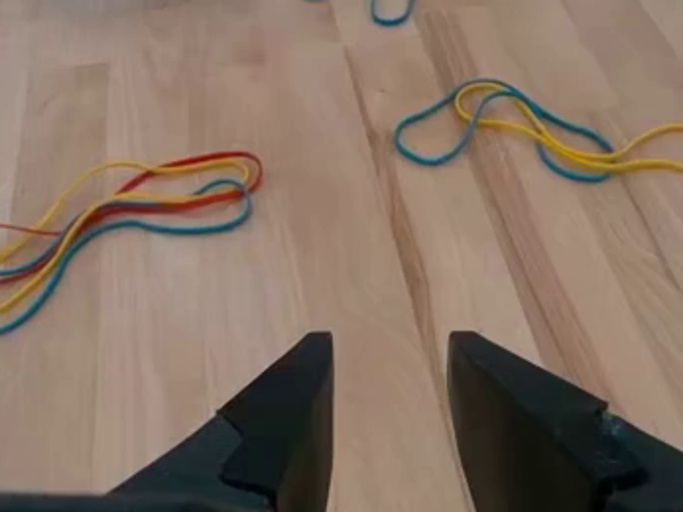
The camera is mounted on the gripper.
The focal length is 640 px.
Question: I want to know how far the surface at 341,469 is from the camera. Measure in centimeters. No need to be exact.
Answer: 25 cm

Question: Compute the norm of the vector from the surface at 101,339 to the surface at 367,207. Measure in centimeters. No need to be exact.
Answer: 14 cm

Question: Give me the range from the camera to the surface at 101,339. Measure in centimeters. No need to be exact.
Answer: 28 cm

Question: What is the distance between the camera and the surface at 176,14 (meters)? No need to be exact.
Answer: 0.40 m

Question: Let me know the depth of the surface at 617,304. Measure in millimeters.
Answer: 282 mm

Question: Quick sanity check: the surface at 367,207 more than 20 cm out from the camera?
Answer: Yes

